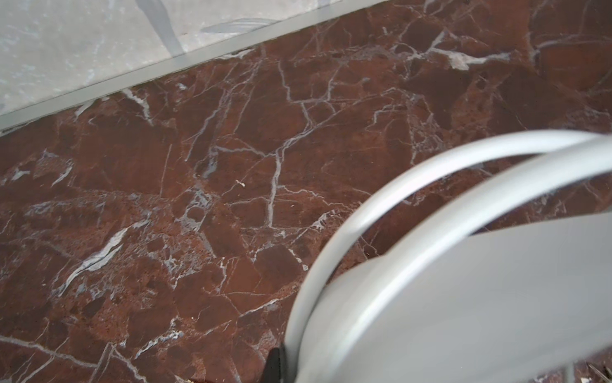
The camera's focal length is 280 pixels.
Could you tell me how far apart the surface at <182, 192> and the surface at <346, 134> really are in centimeters?
Answer:
About 19.6 cm.
Work out how far the surface at <189, 256> is from the camera's viewpoint. I need it in centimeters.
Answer:
About 29.3 cm.
Of the surface at <183, 110> and the surface at <227, 271>, which is a longer way from the camera?
Answer:
The surface at <183, 110>.
Of the surface at <62, 357> and the surface at <126, 67>, which one is farther from the camera?
Answer:
The surface at <126, 67>.
I want to know how far the surface at <182, 192> is from the camera. I need it in centimeters.
Answer:
About 31.1 cm.
how far away is the surface at <346, 134> from the camera in this shot
I need it in centimeters.
Answer:
About 31.9 cm.
Could you work out the distance between the surface at <189, 256> and the surface at <183, 110> in centimeters?
Answer:
About 16.5 cm.
